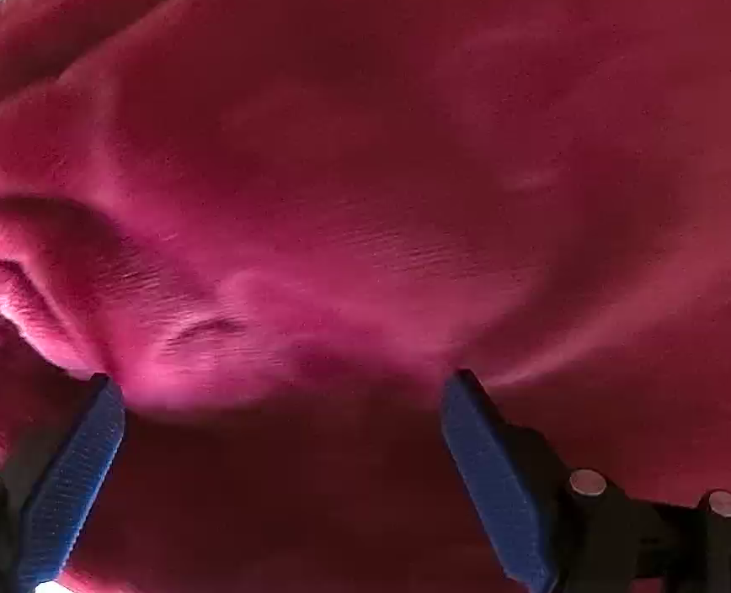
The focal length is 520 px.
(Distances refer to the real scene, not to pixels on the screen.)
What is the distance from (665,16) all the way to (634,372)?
4.06 inches

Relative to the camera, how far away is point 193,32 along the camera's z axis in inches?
3.99

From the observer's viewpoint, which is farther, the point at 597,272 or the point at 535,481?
the point at 597,272

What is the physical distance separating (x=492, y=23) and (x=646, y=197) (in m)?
0.060

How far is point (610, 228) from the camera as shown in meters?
0.123

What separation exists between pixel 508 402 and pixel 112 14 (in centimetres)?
14.8

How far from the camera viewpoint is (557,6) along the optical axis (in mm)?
116

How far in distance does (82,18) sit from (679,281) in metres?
0.176

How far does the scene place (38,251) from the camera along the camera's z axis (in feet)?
0.329

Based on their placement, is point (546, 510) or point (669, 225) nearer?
point (546, 510)

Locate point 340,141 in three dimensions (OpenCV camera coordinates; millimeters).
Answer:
(-5, -33, 109)

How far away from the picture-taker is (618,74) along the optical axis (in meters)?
0.120

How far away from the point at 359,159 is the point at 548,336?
0.066 meters

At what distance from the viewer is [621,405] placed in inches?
5.33

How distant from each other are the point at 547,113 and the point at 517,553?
0.100 m

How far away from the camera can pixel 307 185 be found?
0.107 m

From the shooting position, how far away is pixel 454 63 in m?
0.116

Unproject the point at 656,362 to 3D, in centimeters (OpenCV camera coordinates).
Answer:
(8.5, 2.1, 13.4)

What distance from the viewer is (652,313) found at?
12.8cm

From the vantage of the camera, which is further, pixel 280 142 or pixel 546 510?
pixel 280 142

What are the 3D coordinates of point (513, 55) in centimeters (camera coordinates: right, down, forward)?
(3.9, -5.8, 11.6)
